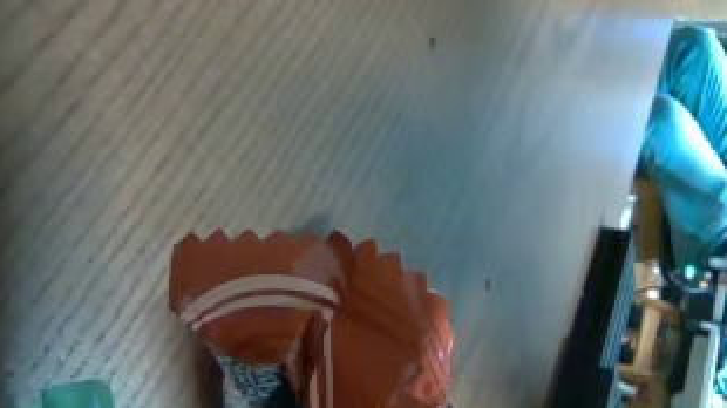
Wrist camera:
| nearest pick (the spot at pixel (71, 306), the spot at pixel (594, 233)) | The spot at pixel (71, 306) |
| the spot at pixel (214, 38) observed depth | 13.5 centimetres |
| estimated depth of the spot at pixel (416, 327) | 8.5 centimetres |
